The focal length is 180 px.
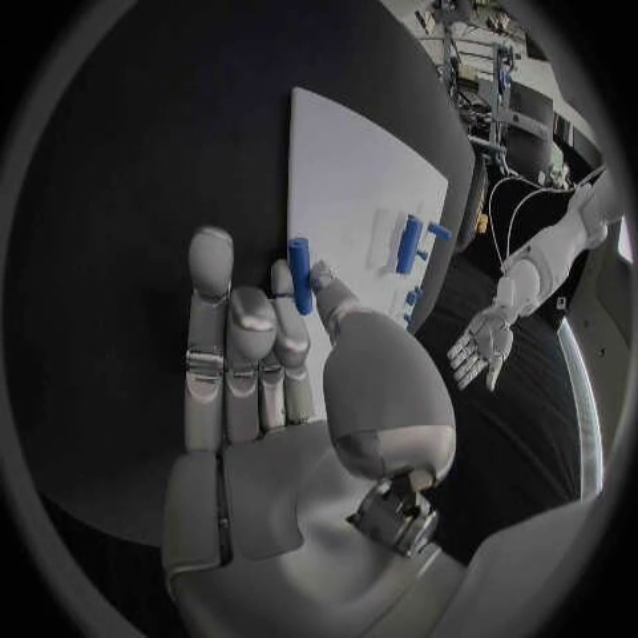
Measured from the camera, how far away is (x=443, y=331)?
4.041ft

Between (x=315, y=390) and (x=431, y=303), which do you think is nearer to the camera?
(x=315, y=390)

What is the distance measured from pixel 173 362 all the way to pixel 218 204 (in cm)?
9.6

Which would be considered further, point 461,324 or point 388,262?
point 461,324

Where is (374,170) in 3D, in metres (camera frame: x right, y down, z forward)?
(0.060, -0.116, 0.148)

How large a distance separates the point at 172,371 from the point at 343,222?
0.177 meters

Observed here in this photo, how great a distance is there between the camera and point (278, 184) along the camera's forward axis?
0.347ft

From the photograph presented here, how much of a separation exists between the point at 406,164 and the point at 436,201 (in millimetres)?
164

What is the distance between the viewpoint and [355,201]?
152mm

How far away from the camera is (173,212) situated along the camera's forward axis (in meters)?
0.074

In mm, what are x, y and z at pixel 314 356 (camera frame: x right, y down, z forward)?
(1, 38, 216)

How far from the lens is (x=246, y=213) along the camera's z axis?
0.335 feet

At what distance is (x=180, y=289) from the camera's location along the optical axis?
0.308ft

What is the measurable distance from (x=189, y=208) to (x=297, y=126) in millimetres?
78

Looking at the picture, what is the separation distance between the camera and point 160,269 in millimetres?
81

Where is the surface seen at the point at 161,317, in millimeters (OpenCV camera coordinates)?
(-99, 0, 92)

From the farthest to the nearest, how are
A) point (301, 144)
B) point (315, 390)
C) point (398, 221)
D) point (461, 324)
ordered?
point (461, 324) → point (315, 390) → point (398, 221) → point (301, 144)

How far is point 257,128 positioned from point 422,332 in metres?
1.436

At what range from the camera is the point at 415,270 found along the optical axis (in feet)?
1.059

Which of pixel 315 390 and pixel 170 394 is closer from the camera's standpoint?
pixel 170 394

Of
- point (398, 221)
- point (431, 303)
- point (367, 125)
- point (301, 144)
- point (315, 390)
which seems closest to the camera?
point (301, 144)

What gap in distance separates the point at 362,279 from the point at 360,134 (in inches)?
5.11

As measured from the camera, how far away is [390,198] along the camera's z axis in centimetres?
18.1
